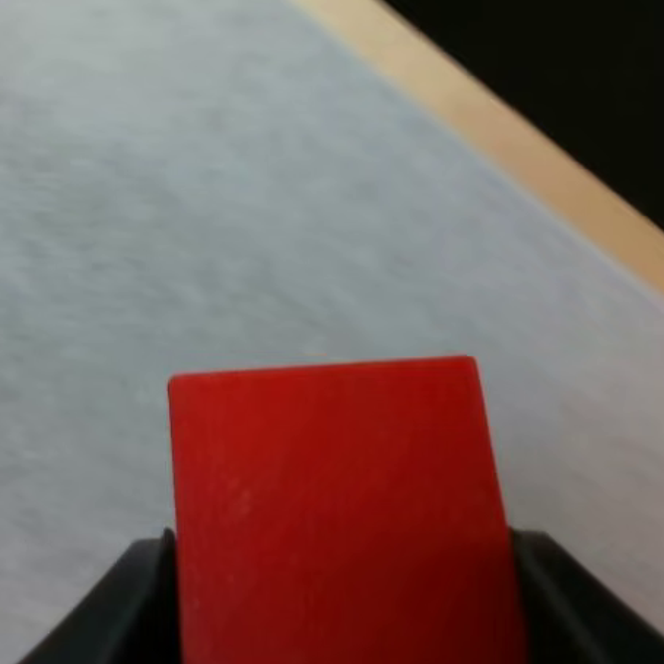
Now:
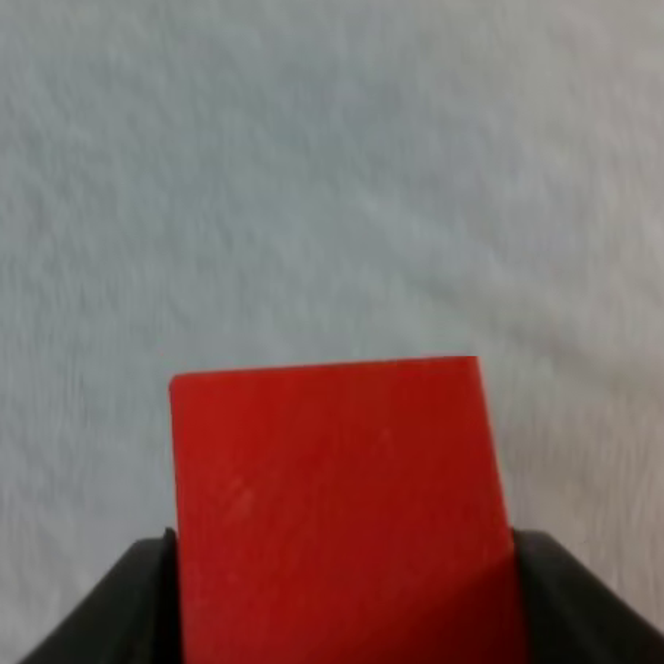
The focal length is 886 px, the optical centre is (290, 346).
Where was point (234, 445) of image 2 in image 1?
moved
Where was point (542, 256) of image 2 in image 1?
out of view
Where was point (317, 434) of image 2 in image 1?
moved
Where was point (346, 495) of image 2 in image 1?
moved
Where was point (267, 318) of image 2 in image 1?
out of view
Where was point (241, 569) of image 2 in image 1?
moved
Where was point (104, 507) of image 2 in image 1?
out of view
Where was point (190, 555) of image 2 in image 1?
on the gripper
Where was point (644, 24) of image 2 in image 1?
out of view
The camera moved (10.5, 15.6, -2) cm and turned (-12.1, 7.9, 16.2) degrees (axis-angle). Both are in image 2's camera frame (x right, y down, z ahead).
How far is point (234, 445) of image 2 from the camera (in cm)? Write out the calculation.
Same point in image 1: it moved, so can't triangulate
Depth ≈ 11.2 cm
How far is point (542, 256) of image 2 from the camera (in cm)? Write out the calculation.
Same point in image 1: out of view, so can't triangulate
Depth ≈ 39.7 cm
